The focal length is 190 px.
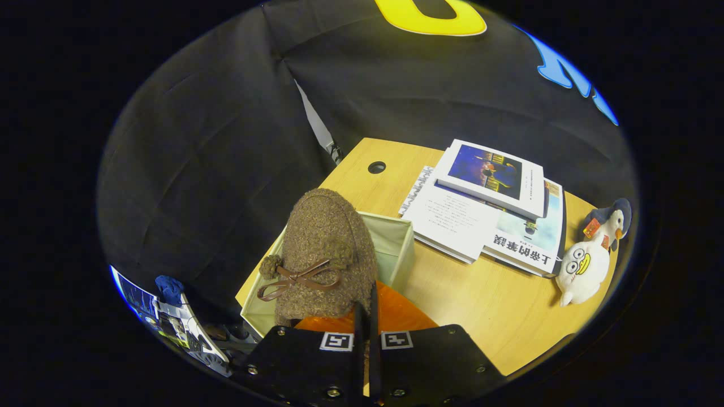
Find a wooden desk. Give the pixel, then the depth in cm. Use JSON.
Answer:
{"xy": [481, 305], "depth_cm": 27.0}

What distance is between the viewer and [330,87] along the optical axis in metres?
0.578

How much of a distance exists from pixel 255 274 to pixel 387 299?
51.0cm

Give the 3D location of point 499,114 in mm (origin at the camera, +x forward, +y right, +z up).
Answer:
(349, 359, 305)

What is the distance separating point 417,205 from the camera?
36.6 centimetres

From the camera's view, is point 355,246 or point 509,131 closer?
point 355,246

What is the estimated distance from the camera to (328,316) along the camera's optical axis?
9.1cm

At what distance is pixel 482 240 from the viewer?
28.3 centimetres

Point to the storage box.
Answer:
[395, 249]

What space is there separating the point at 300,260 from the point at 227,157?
73.4 centimetres

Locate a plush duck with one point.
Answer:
[586,265]

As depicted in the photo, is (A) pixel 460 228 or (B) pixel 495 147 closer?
(A) pixel 460 228

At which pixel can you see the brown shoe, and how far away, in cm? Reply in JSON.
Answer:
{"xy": [328, 254], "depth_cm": 12.3}

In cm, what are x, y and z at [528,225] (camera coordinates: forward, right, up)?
(26.1, 31.0, -3.4)

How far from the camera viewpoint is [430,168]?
471 mm

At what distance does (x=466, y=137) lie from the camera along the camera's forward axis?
0.489m

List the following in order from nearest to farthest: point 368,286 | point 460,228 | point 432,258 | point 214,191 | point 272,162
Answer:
1. point 368,286
2. point 460,228
3. point 432,258
4. point 214,191
5. point 272,162

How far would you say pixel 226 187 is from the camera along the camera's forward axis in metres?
0.603

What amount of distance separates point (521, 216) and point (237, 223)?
998mm

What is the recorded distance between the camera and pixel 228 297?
0.717 metres

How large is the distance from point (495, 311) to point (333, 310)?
13.80 inches
